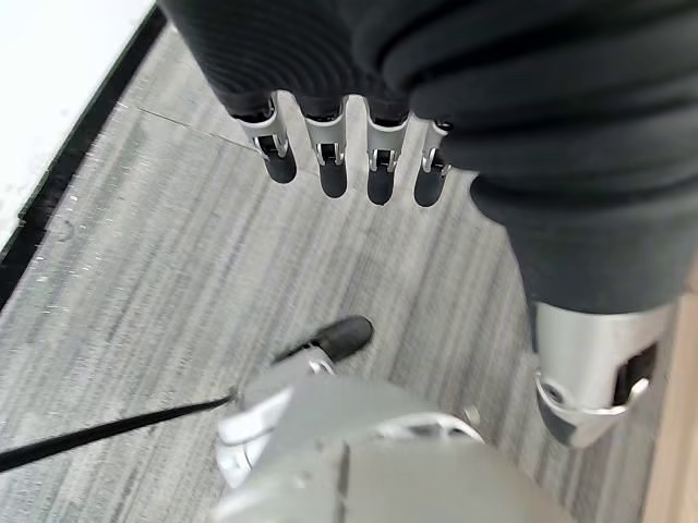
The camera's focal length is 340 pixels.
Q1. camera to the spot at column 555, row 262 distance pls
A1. 60 millimeters

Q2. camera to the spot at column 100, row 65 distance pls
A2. 610 millimeters

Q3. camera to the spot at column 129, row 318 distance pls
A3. 585 millimeters

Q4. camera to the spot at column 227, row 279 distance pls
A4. 610 millimeters

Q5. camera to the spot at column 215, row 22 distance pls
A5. 64 millimeters

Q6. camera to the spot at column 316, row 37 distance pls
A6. 64 millimeters

